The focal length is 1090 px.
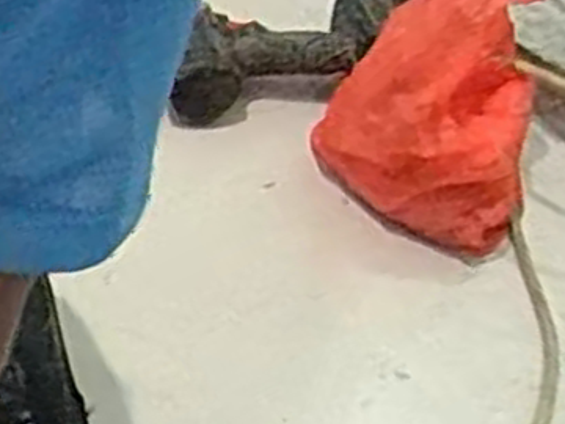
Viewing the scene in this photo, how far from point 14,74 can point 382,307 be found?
1.751 feet

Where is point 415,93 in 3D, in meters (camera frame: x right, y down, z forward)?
(0.089, -0.081, 0.764)

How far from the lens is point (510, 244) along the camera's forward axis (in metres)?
0.834

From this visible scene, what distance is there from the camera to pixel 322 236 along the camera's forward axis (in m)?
0.822

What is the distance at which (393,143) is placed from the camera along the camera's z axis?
2.542 feet

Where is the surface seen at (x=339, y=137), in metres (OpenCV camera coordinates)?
(0.041, -0.056, 0.833)

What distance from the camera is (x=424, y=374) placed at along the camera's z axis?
0.729 metres

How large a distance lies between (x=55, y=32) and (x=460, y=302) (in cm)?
57.1

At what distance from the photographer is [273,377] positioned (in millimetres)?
727

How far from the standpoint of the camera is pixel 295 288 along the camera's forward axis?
2.565ft

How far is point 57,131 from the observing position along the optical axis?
278 mm

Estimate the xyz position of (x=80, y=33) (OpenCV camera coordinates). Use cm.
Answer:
(-4.8, -4.2, 25.6)

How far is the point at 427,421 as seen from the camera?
0.705 meters

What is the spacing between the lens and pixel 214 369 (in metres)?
0.726
